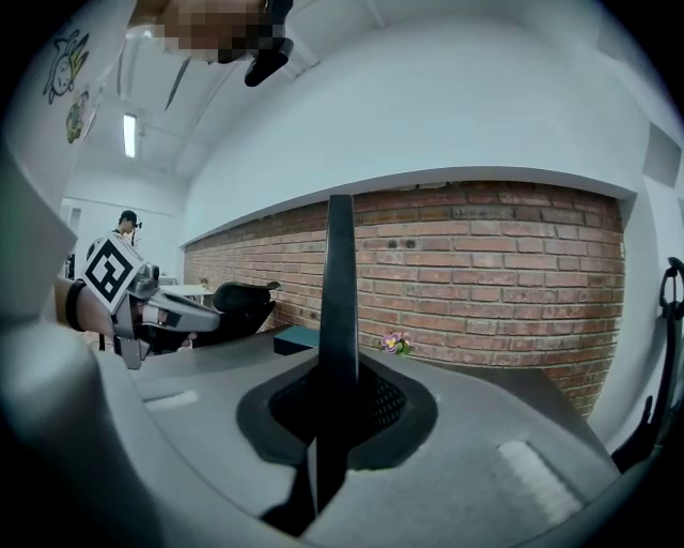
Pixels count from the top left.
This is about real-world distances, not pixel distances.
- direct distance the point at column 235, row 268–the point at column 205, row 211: 104 centimetres.
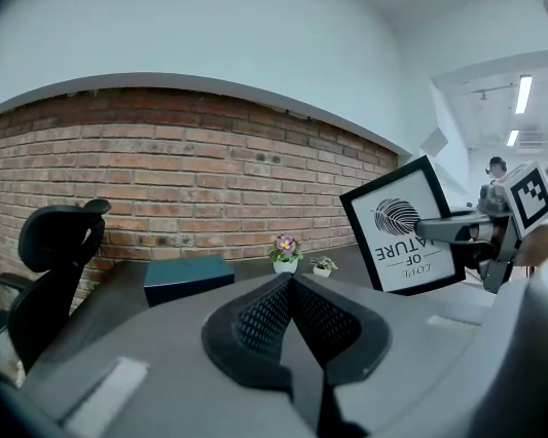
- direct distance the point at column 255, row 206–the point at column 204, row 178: 23 centimetres.
